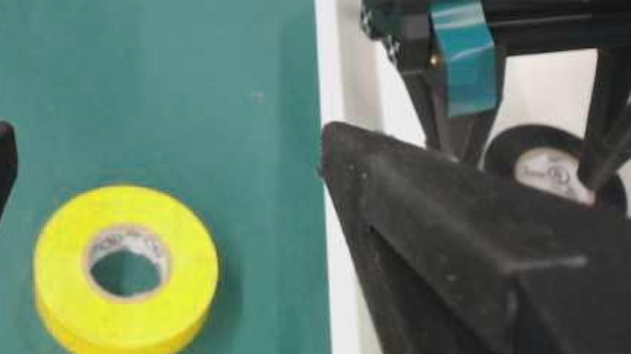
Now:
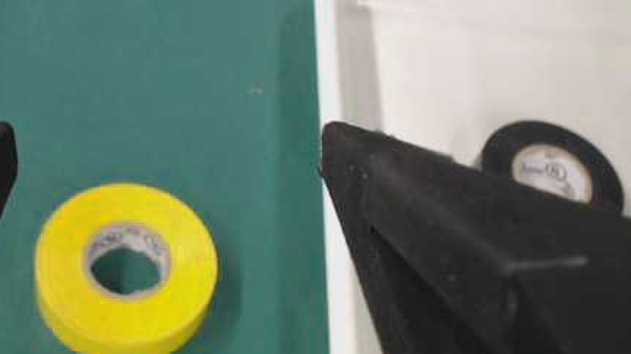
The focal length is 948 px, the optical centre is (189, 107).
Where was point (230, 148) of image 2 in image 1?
[231, 150]
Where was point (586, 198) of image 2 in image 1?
[588, 200]
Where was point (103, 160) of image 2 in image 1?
[103, 161]
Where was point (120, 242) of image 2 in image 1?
[121, 244]
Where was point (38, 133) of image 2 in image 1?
[38, 135]
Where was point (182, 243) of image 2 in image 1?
[183, 245]
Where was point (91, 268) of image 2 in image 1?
[91, 270]
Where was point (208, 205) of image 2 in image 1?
[209, 207]
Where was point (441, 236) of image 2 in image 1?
on the gripper
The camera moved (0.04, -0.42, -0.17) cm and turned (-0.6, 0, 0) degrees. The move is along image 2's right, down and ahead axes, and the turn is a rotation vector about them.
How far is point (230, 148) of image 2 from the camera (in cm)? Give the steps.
In image 1: (231, 150)
Lens distortion: small
Corrected for the turn = (231, 150) rotated by (0.6, 0, 0) degrees = (231, 140)
Shift in y = 140 - 148 = -8 px, too small to triangulate
Estimated depth: about 44.2 cm
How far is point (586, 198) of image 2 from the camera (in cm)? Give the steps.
In image 1: (588, 200)
Lens distortion: small
Corrected for the turn = (588, 200) rotated by (0.6, 0, 0) degrees = (588, 190)
Shift in y = 190 - 198 = -8 px, too small to triangulate
Estimated depth: about 42.8 cm
